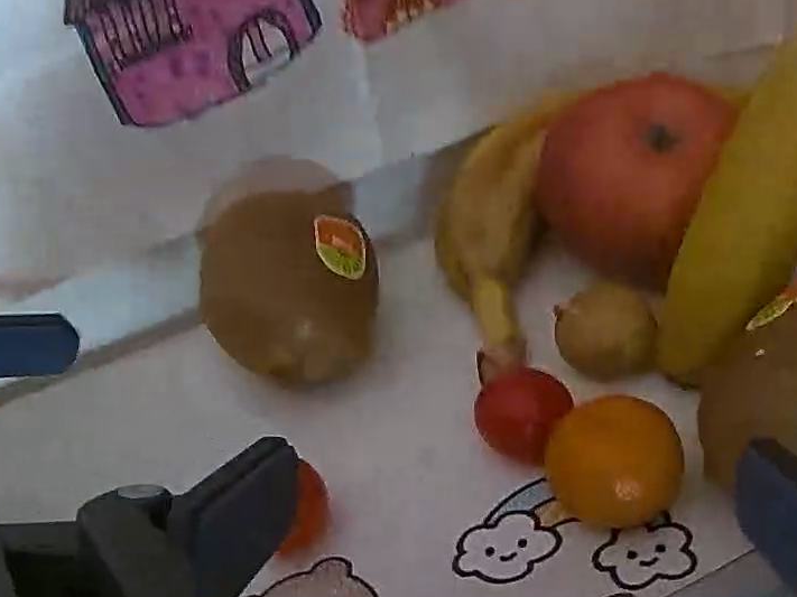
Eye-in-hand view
Q1. depth from camera for the large red apple seen at (628, 162)
Report lengths in meters. A rough figure will do. Just the number.
A1. 0.24

Q2. Edge to edge, how wide is the small red tomato seen at (521, 406)? Report lengths in meters. A rough figure will do. Just the number.
A2. 0.02

